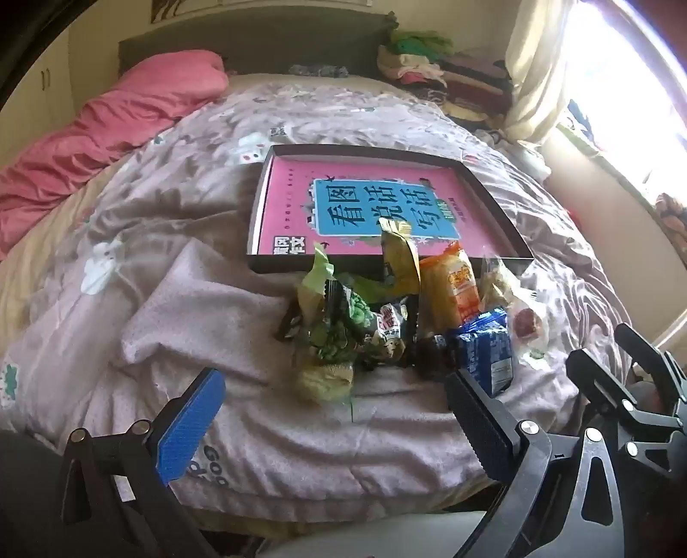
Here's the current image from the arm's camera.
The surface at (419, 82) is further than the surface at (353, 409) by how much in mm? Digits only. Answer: 1059
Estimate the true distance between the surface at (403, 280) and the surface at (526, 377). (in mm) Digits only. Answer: 148
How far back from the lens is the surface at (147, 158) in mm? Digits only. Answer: 440
